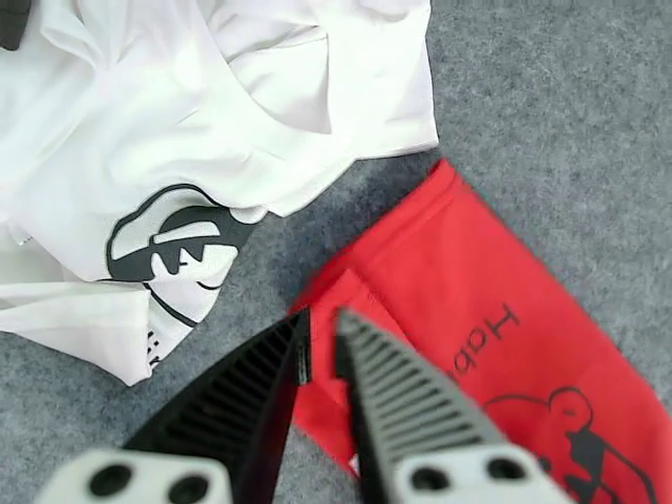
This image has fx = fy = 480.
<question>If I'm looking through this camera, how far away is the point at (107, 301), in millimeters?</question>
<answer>229 mm</answer>
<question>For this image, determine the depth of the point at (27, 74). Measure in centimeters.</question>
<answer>20.9 cm</answer>
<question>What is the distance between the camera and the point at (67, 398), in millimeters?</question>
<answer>249 mm</answer>
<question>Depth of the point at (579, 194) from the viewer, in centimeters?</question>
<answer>27.2 cm</answer>
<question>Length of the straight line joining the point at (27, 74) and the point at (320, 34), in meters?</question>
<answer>0.134 m</answer>
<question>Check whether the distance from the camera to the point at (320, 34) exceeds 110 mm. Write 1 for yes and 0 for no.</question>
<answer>1</answer>
